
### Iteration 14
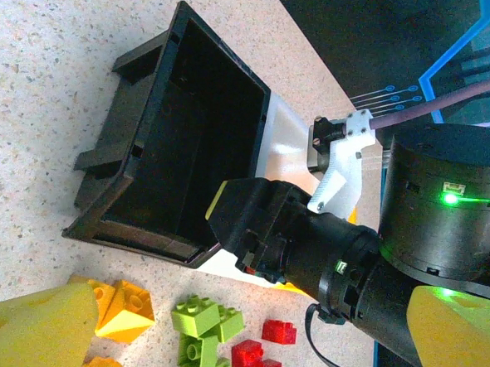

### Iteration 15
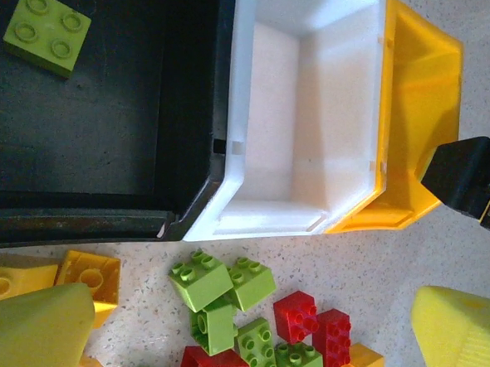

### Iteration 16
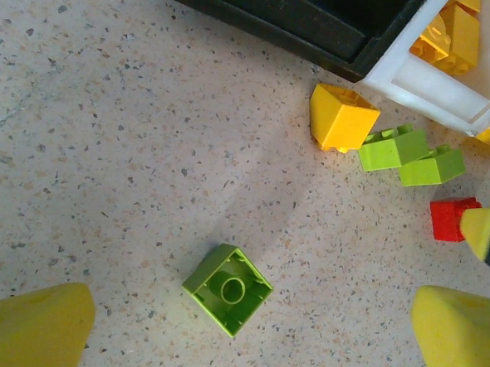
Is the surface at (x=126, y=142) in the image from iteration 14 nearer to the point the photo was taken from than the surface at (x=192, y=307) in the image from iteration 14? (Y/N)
Y
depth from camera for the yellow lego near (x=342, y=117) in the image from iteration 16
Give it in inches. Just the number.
7.5

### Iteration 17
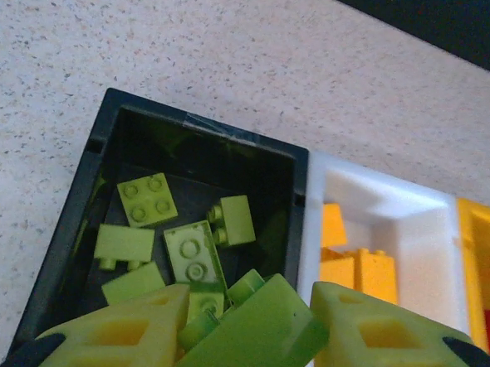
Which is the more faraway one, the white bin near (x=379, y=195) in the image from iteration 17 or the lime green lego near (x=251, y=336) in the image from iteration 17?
white bin
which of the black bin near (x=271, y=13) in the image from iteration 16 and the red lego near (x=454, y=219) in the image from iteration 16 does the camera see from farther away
red lego
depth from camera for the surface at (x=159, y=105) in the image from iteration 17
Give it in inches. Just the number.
6.9
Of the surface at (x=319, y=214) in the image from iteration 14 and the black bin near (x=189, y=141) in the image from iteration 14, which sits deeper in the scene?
black bin near (x=189, y=141) in the image from iteration 14
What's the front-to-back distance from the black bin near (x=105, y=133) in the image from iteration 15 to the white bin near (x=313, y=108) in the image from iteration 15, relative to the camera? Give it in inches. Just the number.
2.5
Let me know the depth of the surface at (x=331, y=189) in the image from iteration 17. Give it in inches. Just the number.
8.8
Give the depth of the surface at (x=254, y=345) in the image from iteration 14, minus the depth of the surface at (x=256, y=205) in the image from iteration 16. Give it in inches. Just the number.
6.9
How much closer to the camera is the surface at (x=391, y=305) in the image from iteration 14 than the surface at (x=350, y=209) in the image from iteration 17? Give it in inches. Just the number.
3.8
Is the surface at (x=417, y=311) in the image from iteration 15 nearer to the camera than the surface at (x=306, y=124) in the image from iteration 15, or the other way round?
surface at (x=417, y=311) in the image from iteration 15
